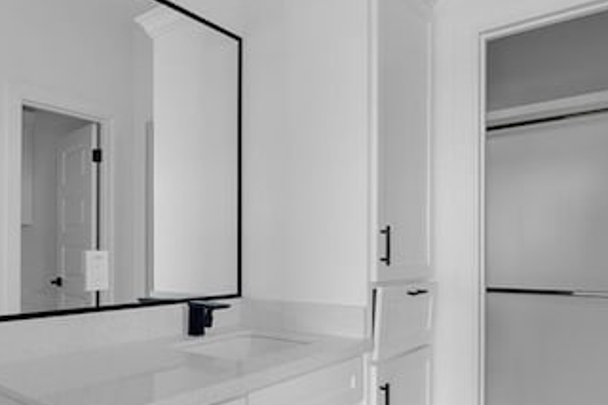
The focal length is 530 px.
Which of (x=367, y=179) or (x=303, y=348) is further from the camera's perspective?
(x=367, y=179)

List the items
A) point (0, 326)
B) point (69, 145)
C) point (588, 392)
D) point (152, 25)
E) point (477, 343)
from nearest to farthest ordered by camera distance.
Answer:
point (0, 326) → point (69, 145) → point (152, 25) → point (477, 343) → point (588, 392)

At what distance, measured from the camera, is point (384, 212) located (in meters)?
2.01

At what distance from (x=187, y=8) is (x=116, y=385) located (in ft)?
4.75

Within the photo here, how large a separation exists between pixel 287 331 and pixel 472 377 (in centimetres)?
88

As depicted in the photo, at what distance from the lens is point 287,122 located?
2146 mm

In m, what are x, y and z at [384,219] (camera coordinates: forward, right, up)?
(2.00, 0.28, -0.07)

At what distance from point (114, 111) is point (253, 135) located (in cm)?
65

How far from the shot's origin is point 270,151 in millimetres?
2183

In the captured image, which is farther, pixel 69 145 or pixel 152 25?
pixel 152 25

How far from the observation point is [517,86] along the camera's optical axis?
12.5 feet

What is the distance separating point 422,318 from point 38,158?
1.63m

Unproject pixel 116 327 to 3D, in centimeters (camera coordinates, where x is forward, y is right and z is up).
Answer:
(163, -61, -41)

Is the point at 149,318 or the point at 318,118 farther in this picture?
the point at 318,118

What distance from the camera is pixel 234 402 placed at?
1.25 m

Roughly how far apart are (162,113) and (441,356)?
5.20ft

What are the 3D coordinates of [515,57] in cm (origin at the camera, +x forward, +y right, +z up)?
(378, 131, 89)

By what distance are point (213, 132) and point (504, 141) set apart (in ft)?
7.86

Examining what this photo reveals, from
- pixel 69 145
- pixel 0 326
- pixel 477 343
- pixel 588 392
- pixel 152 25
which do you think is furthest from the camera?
pixel 588 392

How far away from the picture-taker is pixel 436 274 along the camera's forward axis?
8.07 feet

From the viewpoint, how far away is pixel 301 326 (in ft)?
6.61

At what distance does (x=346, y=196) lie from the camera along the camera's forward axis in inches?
78.0

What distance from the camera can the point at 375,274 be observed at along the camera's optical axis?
1926 mm
